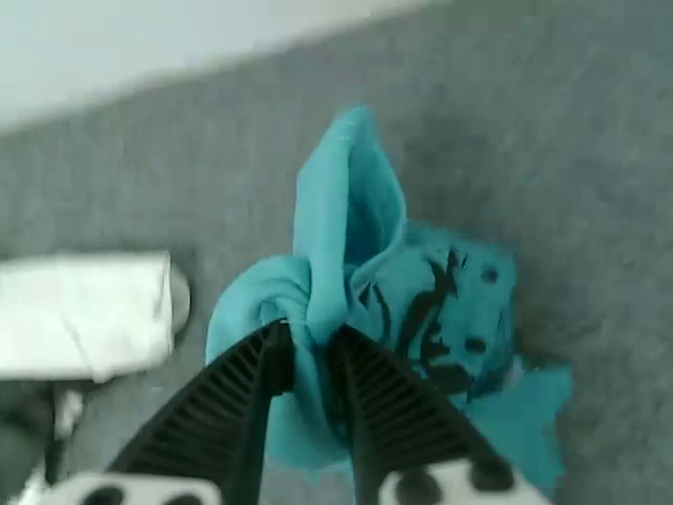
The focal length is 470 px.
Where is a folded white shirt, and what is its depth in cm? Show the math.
Location: (85, 317)
Opposite edges: (93, 254), (96, 382)
Apparent size = √((96 - 93)² + (382 - 254)²) = 128 px
True size ≈ 8.4 cm
Distance = focal length × true size / apparent size = 470 × 8.4 / 128 = 30.8 cm
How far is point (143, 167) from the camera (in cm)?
38.3
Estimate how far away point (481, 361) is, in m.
0.254
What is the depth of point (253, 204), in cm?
35.9
